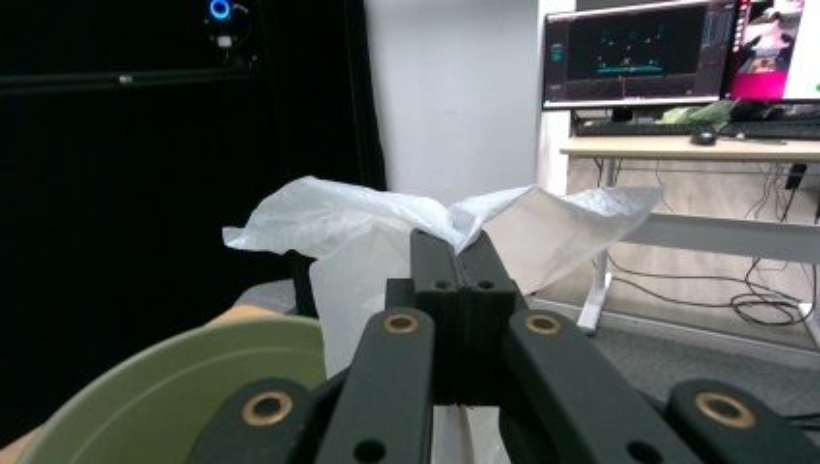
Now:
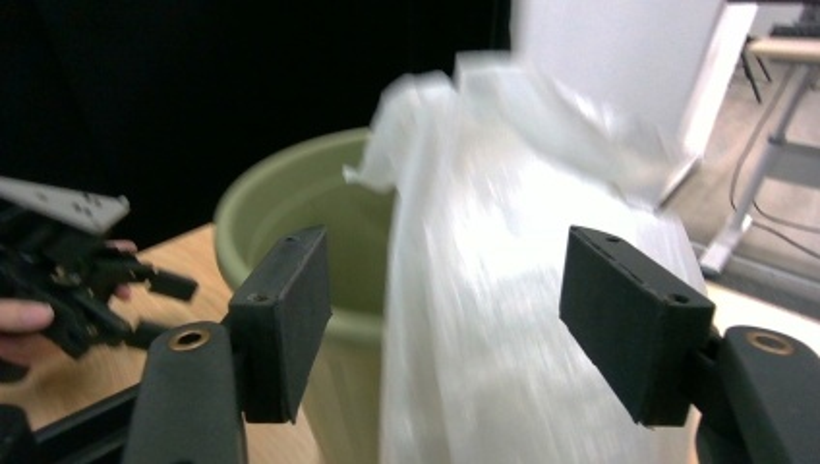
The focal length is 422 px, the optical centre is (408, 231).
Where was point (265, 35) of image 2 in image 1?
[135, 181]
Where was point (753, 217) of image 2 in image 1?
[612, 273]
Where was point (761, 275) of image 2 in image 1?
[627, 325]
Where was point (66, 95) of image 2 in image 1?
out of view
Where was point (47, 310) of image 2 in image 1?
out of view
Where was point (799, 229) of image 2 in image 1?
[648, 276]
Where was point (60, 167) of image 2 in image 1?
out of view
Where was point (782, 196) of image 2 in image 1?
[630, 250]
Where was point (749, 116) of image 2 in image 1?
[596, 184]
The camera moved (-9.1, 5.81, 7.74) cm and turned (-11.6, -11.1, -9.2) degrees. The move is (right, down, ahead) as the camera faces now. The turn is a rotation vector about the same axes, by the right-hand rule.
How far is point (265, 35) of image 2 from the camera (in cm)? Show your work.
Same point in image 1: (135, 181)
Lens distortion: small
With the camera's turn undone = (135, 181) rotated by (11.6, 11.1, 9.2) degrees = (245, 65)
Shift in y = 65 - 35 = 30 px
Pixels from centre = 65 - 231 = -166 px
Depth = (focal length × move down - pixels from centre × move ahead) / shift = (422 × 5.81 - (-166) × 7.74) / 30 = (2451.82 - (-1284.84)) / 30 = 3736.66 / 30 = 124.6 cm
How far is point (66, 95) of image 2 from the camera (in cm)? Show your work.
Same point in image 1: out of view, so can't triangulate
Estimated depth ≈ 100.8 cm
